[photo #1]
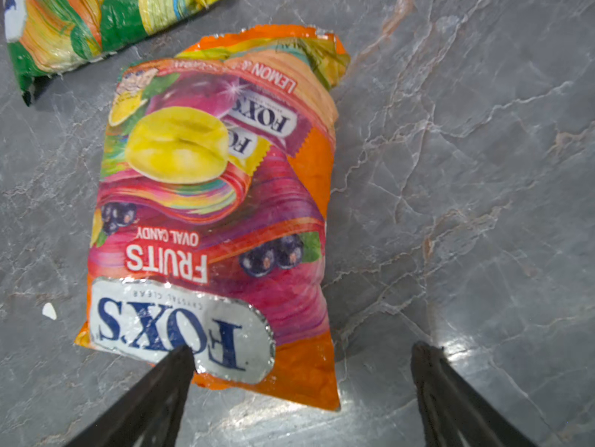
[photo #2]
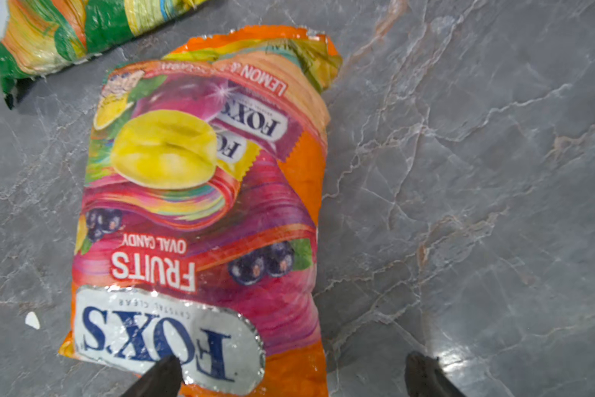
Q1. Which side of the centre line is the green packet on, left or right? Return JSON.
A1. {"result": "left"}

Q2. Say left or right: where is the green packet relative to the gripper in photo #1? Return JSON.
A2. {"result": "left"}

